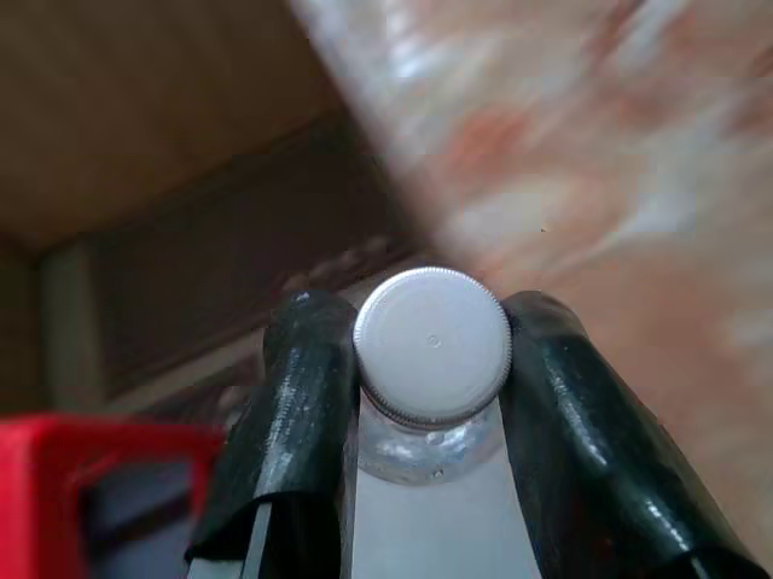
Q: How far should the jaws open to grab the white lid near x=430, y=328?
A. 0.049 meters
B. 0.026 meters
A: B
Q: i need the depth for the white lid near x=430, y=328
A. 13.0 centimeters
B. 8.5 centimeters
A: B
